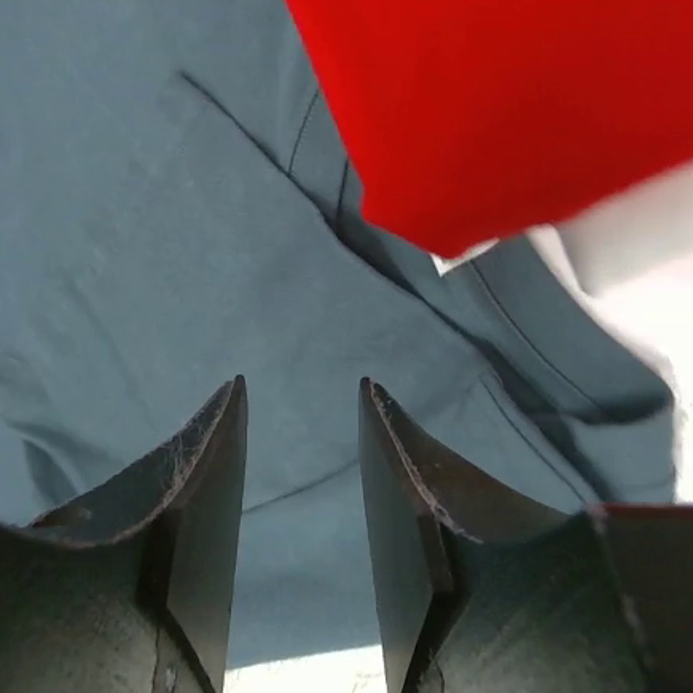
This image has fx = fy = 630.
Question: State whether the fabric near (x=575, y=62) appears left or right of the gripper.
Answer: right

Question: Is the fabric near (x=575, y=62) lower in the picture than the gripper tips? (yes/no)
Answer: no

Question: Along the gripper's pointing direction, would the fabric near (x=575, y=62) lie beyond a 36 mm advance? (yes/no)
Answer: no

